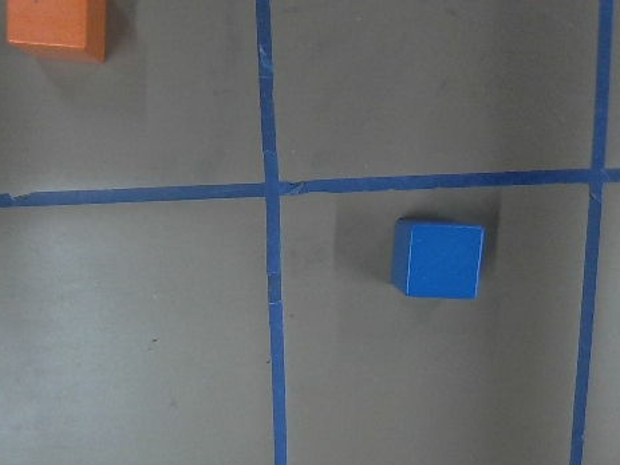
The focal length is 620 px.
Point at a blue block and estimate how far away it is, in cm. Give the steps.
Pixel: (437, 255)
Edge pixels: (433, 297), (440, 222)
Apparent size = √((440 − 433)² + (297 − 222)²) = 75 px
True size ≈ 5.0 cm
Distance from the camera = focal length × true size / apparent size = 620 × 5.0 / 75 = 41.3 cm
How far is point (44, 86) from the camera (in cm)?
43.5
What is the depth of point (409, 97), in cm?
44.0
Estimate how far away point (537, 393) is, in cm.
48.8
